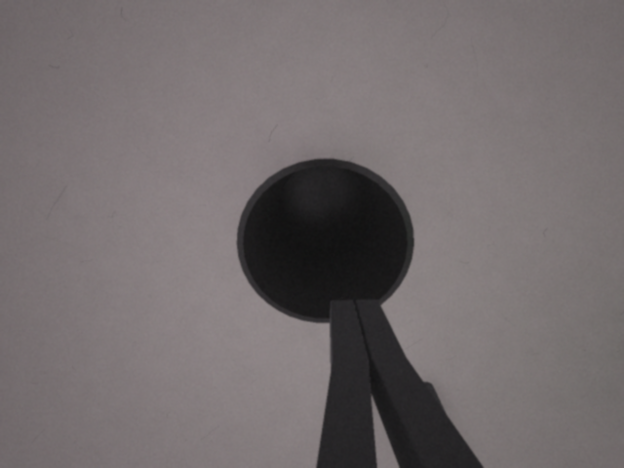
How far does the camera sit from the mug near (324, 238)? 8.0 inches
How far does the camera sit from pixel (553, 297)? 8.6 inches
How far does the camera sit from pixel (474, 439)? 11.3 inches
